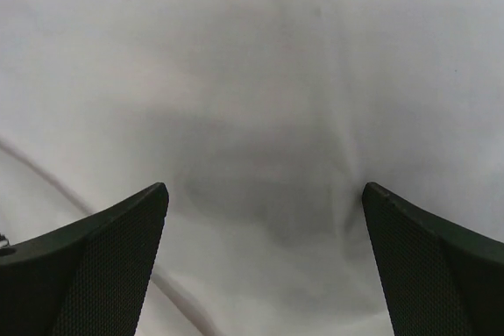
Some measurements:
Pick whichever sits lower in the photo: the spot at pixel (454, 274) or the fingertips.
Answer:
the spot at pixel (454, 274)
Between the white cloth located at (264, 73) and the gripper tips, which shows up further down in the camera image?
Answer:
the gripper tips
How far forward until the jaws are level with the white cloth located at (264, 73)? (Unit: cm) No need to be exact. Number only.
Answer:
4
